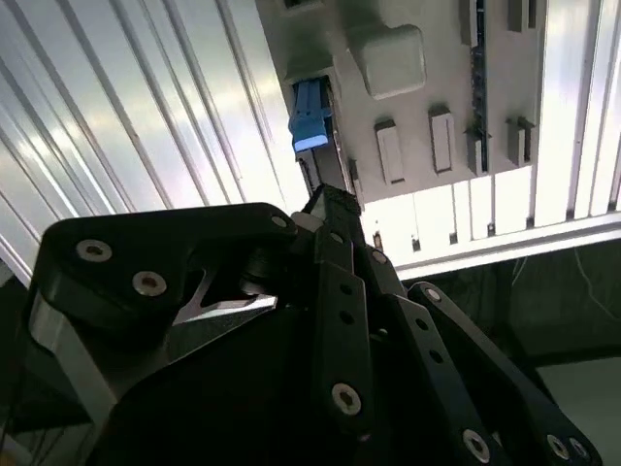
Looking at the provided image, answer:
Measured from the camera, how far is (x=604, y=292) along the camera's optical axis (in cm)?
152.4

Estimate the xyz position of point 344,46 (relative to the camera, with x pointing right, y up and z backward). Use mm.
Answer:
(29, 148, -306)

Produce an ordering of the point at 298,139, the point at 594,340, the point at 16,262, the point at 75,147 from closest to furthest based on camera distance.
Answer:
the point at 298,139
the point at 75,147
the point at 16,262
the point at 594,340

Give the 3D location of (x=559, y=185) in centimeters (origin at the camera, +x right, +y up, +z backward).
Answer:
(24.9, 4.5, -37.8)

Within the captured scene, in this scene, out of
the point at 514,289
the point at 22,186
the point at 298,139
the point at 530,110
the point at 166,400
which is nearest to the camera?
the point at 166,400

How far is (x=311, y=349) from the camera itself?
0.072 meters

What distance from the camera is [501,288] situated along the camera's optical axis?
1.518 metres

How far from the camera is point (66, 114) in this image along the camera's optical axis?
13.60 inches

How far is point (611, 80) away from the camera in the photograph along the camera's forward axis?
1.062ft

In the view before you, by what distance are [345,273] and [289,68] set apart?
0.847 feet

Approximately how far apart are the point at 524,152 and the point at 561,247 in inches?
5.90

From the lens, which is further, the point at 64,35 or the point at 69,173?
the point at 69,173

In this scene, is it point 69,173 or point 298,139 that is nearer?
point 298,139

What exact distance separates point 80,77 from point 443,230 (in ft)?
1.227

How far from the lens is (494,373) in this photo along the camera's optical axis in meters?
0.095

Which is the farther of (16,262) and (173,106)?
(16,262)

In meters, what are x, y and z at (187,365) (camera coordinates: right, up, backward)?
(-0.021, -0.023, -0.066)

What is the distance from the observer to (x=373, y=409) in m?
0.064

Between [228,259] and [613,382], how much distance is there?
2122 millimetres

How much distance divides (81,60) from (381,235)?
0.321 metres

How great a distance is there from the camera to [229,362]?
70 millimetres

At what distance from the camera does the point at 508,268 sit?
1.466 m

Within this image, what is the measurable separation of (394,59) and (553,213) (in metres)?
0.306
